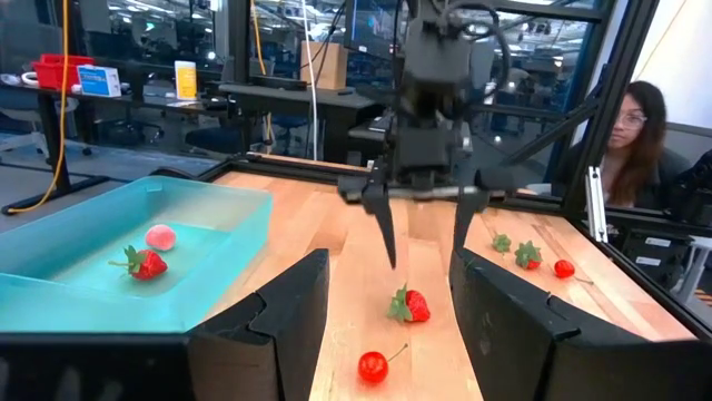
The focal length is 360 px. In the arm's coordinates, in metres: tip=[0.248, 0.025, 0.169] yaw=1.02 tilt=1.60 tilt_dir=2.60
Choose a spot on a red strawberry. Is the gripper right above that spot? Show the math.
Red strawberry: pixel (147, 266)
Where the gripper would land: below the image
Error right in the image ≈ -0.224 m
Error up in the image ≈ 0.248 m
Image right, in the arm's axes = (cos(yaw), sin(yaw)) = (cos(1.02), sin(1.02)) = (0.523, 0.852)
Image up, in the arm's axes = (-sin(yaw), cos(yaw)) = (-0.852, 0.523)
Move = error right × image right + error up × image up = -0.224 × (0.523, 0.852) + 0.248 × (-0.852, 0.523) = (-0.328, -0.061) m
New position = tip + move = (0.248, 0.025) + (-0.328, -0.061) = (-0.080, -0.036) m
Length of the move = √((-0.328)² + (-0.061)²) = 0.334 m
Lined up (within 0.02 m)? 0.334 ≥ 0.02, so no
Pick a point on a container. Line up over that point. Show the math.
Container: pixel (68, 293)
Where the gripper would land: below the image
Error right in the image ≈ -0.219 m
Error up in the image ≈ 0.138 m
Image right, in the arm's axes = (cos(yaw), sin(yaw)) = (cos(1.02), sin(1.02)) = (0.523, 0.852)
Image up, in the arm's axes = (-sin(yaw), cos(yaw)) = (-0.852, 0.523)
Move = error right × image right + error up × image up = -0.219 × (0.523, 0.852) + 0.138 × (-0.852, 0.523) = (-0.232, -0.114) m
New position = tip + move = (0.248, 0.025) + (-0.232, -0.114) = (0.016, -0.089) m
Length of the move = √((-0.232)² + (-0.114)²) = 0.258 m
Lined up to begin with (within 0.02 m)? 0.258 ≥ 0.02, so no
